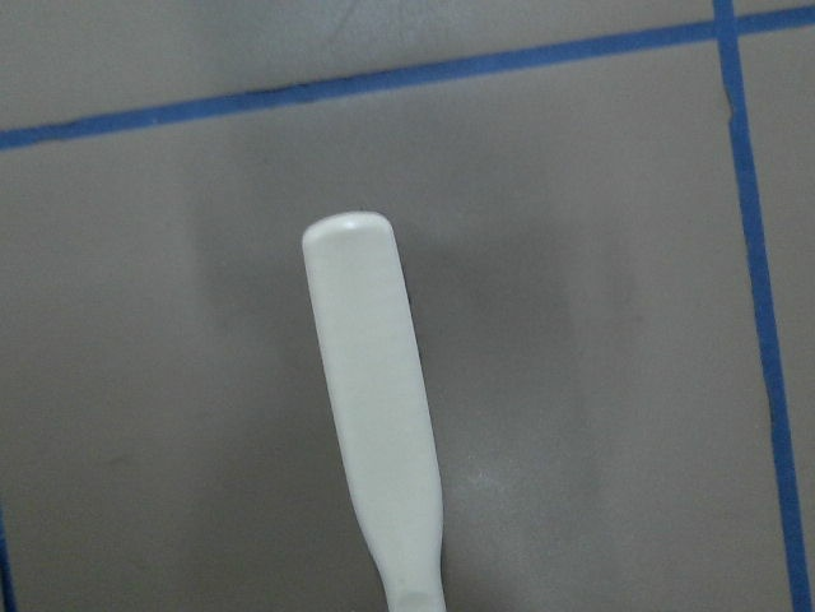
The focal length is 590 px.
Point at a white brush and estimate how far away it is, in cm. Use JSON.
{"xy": [361, 306], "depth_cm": 24.9}
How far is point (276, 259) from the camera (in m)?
0.300
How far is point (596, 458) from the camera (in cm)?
30.1
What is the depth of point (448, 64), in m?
0.295
